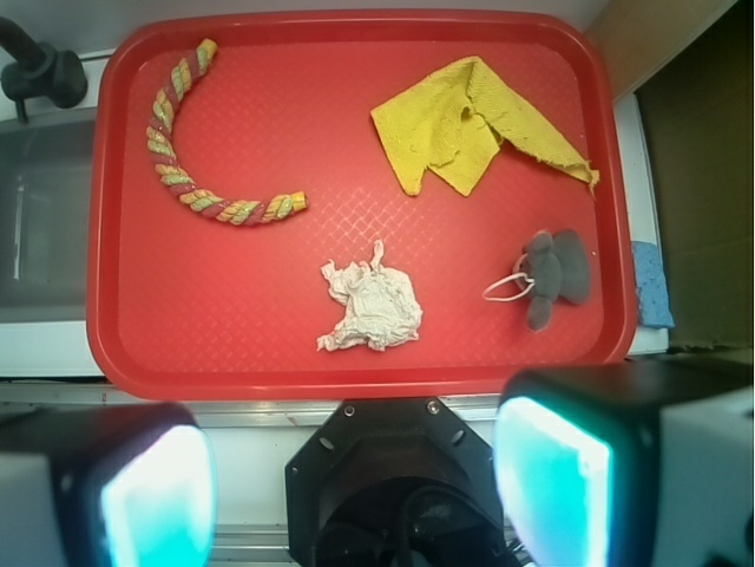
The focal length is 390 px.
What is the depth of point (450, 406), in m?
0.290
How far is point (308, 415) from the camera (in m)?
0.292
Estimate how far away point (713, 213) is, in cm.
26.3
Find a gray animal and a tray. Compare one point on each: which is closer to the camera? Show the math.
Gray animal: pixel (552, 273), depth ≈ 26.3 cm
Tray: pixel (235, 354), depth ≈ 29.4 cm
Depths: 26.3 < 29.4
Answer: gray animal
